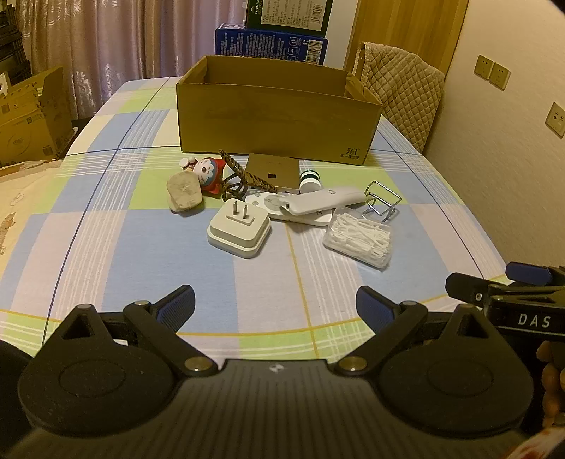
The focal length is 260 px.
Input: Say whether pixel column 188, row 195 is located less than 10 centimetres from the camera that shot this. Format: JSON
Output: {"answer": false}
Input: Say the depth of the flat white remote located at column 274, row 205. Use centimeters. Format: JSON
Output: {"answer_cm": 34.7}
Input: Range to pixel column 452, row 345? Use centimeters. Format: JSON
Output: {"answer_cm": 5.8}
Input: Let me know the depth of the bench located at column 106, row 226. Use centimeters. Format: JSON
Output: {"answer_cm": 30.1}
Input: Find the distance between the tan stone located at column 184, row 192 and the camera. Use centimeters. Format: JSON
Output: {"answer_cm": 32.2}
Input: distance camera pixel column 269, row 233
Use centimeters. Format: JSON
Output: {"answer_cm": 33.2}
Input: Can you tell how far pixel column 132, row 51 is from the camera? Use centimeters. Format: JSON
Output: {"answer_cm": 118.3}
